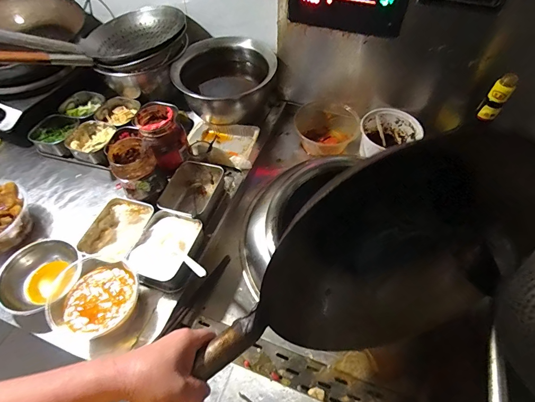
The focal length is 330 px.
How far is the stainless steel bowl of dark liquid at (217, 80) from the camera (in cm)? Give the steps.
Opposite edges: (169, 70), (277, 70)
Real span ≈ 28.2 cm
Span in pixels = 277 - 169 = 108 px
Distance = focal length · real span / span in pixels = 330 · 28.2 / 108 = 86.2 cm
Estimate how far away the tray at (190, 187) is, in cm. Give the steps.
Opposite edges: (168, 182), (219, 197)
Real span ≈ 11.7 cm
Span in pixels = √((219 - 168)² + (197 - 182)²) = 53 px
Distance = focal length · real span / span in pixels = 330 · 11.7 / 53 = 72.8 cm
